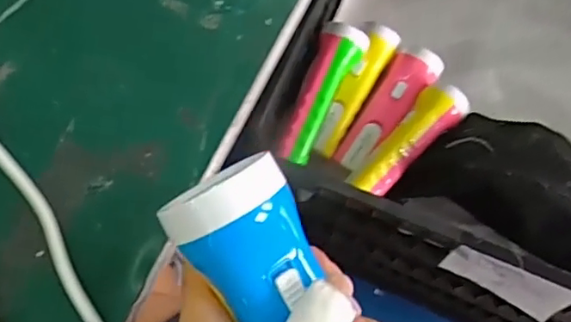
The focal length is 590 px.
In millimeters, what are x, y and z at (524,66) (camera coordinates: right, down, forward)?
(285, -112, 698)

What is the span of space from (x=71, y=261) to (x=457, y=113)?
45.3cm

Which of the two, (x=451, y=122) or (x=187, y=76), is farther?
(x=451, y=122)

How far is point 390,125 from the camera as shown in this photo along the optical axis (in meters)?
0.635

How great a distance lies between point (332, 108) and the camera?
0.645m

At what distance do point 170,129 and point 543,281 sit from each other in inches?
14.67

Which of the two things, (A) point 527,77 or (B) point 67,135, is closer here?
(B) point 67,135

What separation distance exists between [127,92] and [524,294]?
41.4cm

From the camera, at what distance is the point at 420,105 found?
24.84 inches

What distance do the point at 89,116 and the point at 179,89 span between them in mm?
51

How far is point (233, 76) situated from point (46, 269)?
14.0 cm

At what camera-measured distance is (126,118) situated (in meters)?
0.319

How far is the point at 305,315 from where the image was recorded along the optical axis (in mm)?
223

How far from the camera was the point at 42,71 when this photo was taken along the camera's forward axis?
1.079ft

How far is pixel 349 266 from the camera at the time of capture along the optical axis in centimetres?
94.2

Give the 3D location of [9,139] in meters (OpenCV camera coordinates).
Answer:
(-0.148, -0.012, 0.315)

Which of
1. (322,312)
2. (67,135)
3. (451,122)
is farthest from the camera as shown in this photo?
(451,122)

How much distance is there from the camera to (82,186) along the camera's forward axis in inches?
12.18

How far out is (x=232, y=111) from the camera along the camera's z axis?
32.2 cm

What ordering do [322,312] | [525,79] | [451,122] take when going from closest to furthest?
[322,312]
[451,122]
[525,79]

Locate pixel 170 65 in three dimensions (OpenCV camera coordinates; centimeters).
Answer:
(-6.4, -5.3, 32.7)

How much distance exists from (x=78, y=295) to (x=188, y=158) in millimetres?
88

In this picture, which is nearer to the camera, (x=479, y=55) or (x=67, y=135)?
(x=67, y=135)
